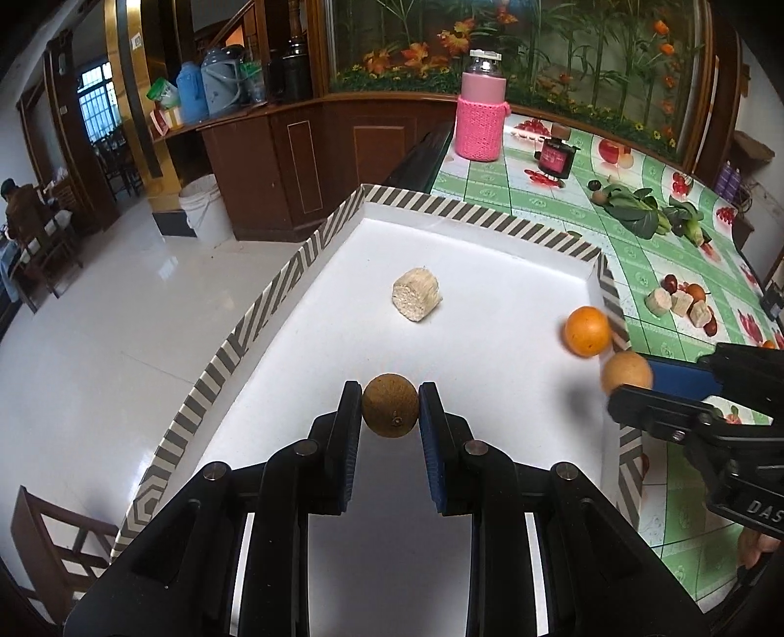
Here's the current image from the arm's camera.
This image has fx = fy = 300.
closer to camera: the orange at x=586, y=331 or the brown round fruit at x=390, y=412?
the brown round fruit
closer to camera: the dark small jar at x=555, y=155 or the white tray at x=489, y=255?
the white tray
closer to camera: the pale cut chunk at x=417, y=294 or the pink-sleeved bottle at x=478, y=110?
the pale cut chunk
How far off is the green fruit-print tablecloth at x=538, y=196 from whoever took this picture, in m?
0.352 m
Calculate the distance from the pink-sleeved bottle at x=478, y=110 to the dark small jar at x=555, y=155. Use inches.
5.7 in
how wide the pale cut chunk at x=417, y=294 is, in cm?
3.3 cm
